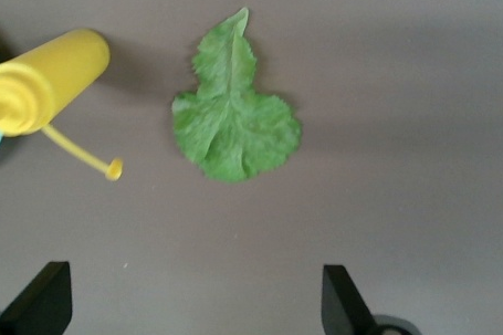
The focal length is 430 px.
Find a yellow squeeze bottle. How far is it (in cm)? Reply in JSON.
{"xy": [25, 89], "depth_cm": 26.0}
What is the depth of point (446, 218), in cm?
46.0
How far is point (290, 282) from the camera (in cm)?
49.9
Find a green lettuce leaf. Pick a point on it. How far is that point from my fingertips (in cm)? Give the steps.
Where the fingertips would meet: pixel (201, 273), depth ≈ 16.4 cm
Green lettuce leaf: pixel (238, 132), depth ≈ 41.8 cm
Forward = object depth - fingertip depth = 41.8 - 16.4 = 25.4 cm
Right of the fingertips ≈ 1.9 cm
Down from the fingertips ≈ -4.6 cm
Distance = √(forward² + right² + down²) = √(25.4² + 1.9² + (-4.6)²) = 25.9 cm
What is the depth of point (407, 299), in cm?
50.5
